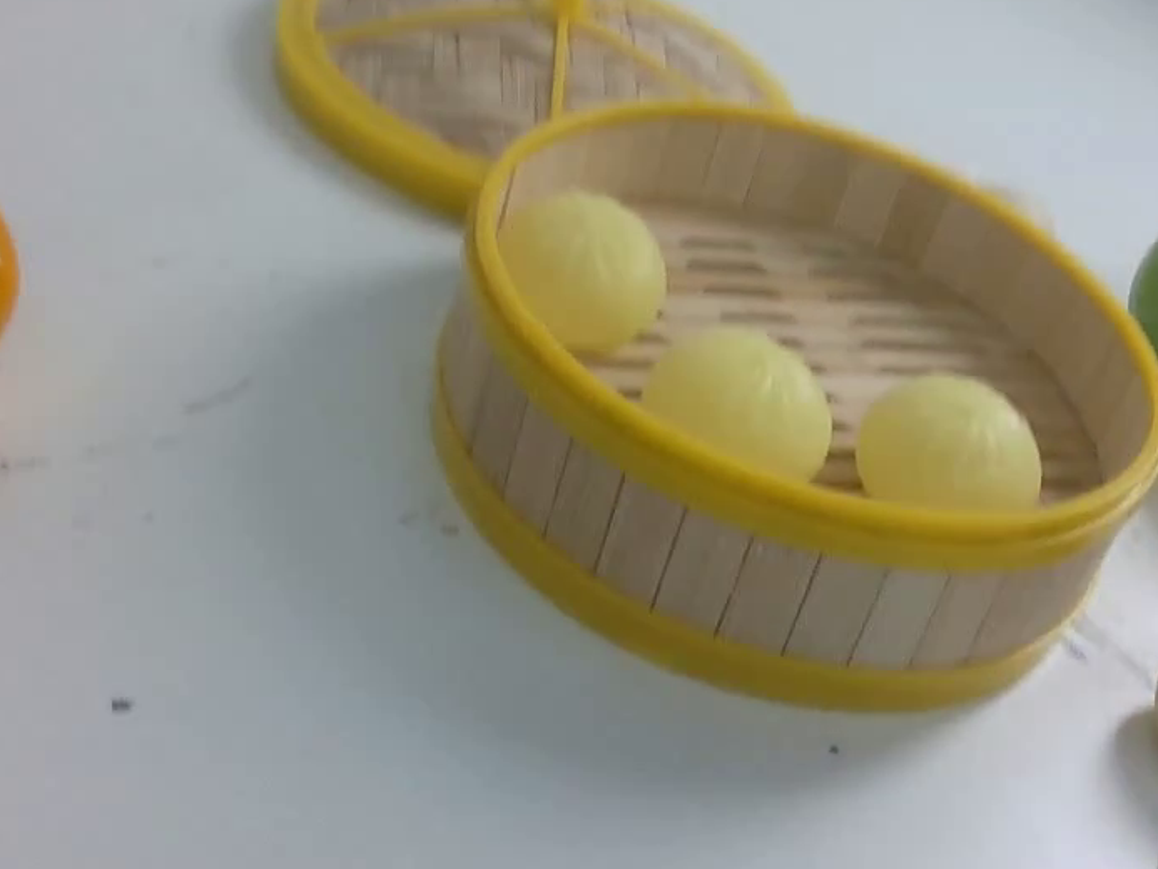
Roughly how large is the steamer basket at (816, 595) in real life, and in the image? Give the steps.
Real size ≈ 19.4 cm
Edge pixels: (467, 271), (1105, 550)
Size in the image = √((1105 − 467)² + (550 − 271)²) = 696 px
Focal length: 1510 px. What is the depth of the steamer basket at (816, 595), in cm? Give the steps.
Depth = focal length × real size ÷ size in the image = 1510 × 19.4 ÷ 696 = 42.1 cm
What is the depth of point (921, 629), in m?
0.404
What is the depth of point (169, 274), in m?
0.476
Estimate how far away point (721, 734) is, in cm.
39.5
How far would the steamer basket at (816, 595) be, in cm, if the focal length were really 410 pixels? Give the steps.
Depth = focal length × real size ÷ size in the image = 410 × 19.4 ÷ 696 = 11.4 cm
